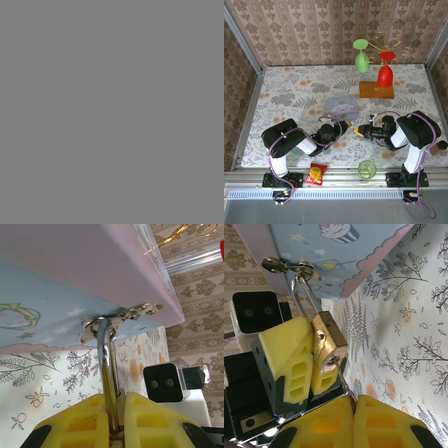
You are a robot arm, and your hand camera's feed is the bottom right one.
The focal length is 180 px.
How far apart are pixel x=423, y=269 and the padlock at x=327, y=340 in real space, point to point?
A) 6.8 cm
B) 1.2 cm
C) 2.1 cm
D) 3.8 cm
A

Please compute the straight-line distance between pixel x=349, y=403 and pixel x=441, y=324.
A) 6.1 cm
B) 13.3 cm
A

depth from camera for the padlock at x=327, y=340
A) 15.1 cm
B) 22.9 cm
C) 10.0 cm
C

